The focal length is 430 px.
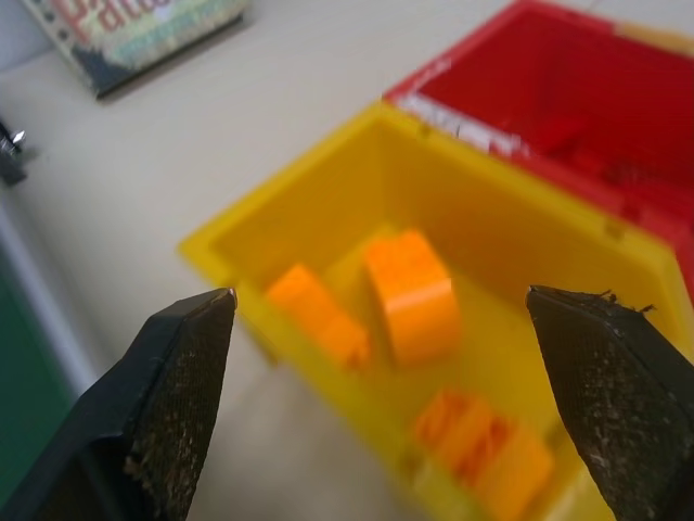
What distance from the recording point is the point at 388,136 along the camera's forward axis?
0.195 meters

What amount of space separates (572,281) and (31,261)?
0.760 ft

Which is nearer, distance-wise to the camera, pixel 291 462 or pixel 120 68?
pixel 291 462

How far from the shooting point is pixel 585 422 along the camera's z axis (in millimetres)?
79

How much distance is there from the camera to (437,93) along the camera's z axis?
0.709 feet

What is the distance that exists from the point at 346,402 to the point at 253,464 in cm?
9.0

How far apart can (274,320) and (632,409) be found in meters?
0.104

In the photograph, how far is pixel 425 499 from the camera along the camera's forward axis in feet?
0.356

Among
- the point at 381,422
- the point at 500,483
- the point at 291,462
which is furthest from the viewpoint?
the point at 291,462

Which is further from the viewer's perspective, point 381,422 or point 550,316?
point 381,422

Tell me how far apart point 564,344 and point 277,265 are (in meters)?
0.135

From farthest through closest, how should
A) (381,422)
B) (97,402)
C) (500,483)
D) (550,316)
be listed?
(500,483)
(381,422)
(550,316)
(97,402)

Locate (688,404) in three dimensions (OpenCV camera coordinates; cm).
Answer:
(4.6, 1.9, 5.7)

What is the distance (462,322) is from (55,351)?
6.84 inches

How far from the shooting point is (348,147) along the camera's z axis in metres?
0.192

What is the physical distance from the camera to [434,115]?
0.188m

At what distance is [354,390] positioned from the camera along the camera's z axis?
0.126 m

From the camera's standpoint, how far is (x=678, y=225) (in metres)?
0.139

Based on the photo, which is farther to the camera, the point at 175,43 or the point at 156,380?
the point at 175,43

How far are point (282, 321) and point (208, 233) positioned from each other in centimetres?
5.2

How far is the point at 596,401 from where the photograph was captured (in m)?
0.075

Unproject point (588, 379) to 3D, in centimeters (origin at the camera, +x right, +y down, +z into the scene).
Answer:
(4.4, 2.2, 7.8)

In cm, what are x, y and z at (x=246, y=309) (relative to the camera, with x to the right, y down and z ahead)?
(-3.4, 1.6, 14.7)
